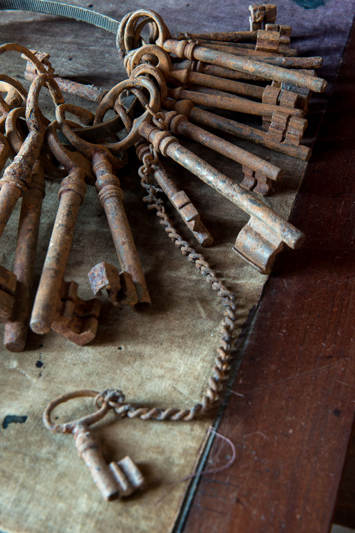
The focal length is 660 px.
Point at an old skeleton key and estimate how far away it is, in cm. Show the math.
Pixel: (115, 208)
Endpoints: (109, 93), (122, 301)
Span in pixels = sqrt((122 - 109)**2 + (301 - 93)**2) = 208 px
Physical span ~ 10.0 cm
Distance = focal length * physical span / span in pixels = 660 * 10.0 / 208 = 31.7 cm
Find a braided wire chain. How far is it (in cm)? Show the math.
Pixel: (209, 278)
Endpoints: (137, 89), (191, 419)
Span in pixels = sqrt((191 - 137)**2 + (419 - 89)**2) = 334 px
Physical span ~ 14.8 cm
Distance = focal length * physical span / span in pixels = 660 * 14.8 / 334 = 29.2 cm
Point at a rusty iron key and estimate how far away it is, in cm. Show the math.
Pixel: (52, 283)
Endpoints: (57, 123), (65, 335)
Span in pixels = sqrt((65 - 57)**2 + (335 - 123)**2) = 212 px
Physical span ~ 9.4 cm
Distance = focal length * physical span / span in pixels = 660 * 9.4 / 212 = 29.3 cm
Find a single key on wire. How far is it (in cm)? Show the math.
Pixel: (91, 449)
Endpoints: (65, 394), (127, 495)
Span in pixels = sqrt((127 - 65)**2 + (495 - 394)**2) = 119 px
Physical span ~ 4.6 cm
Distance = focal length * physical span / span in pixels = 660 * 4.6 / 119 = 25.5 cm
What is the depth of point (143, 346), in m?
0.296
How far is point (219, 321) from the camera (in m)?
0.302
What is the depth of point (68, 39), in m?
0.480
